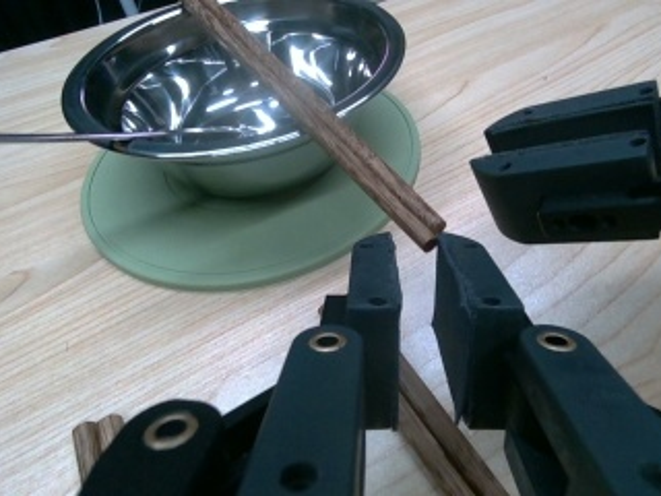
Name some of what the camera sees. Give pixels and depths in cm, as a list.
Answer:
- raised chopstick (327, 116): 13.8 cm
- bowl (244, 170): 17.1 cm

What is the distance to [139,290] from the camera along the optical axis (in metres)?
0.181

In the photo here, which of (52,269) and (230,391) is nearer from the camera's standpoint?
(230,391)

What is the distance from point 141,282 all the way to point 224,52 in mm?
121

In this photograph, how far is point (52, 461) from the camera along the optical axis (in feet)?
0.465

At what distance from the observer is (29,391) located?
0.521 feet

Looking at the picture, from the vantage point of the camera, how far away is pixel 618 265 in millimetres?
157

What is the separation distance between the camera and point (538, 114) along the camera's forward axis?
0.110 m

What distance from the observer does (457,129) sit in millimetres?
221

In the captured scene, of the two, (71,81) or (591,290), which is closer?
(591,290)

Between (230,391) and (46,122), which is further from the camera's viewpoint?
(46,122)

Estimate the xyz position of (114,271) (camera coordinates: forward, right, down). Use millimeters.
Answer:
(189, -87, 10)

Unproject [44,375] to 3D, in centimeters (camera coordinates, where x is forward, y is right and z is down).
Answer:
(16.2, -9.7, 4.4)

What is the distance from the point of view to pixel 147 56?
217 millimetres

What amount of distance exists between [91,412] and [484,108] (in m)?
0.217

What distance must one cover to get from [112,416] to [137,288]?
0.172 ft

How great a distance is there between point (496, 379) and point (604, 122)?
0.233ft

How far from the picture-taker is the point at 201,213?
19.8 cm
